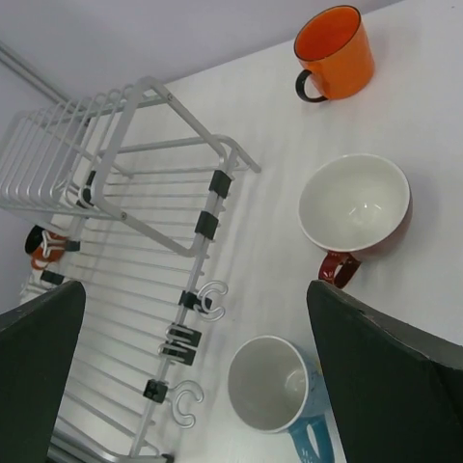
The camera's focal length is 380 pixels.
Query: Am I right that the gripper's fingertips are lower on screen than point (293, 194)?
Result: Yes.
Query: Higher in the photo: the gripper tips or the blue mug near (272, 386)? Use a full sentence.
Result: The gripper tips are higher in the photo.
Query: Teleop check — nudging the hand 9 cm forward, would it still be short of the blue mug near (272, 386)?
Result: no
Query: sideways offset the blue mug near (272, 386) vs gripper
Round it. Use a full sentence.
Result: Centering the tool tip on the blue mug near (272, 386) calls for a sideways translation of 7 cm to the right.
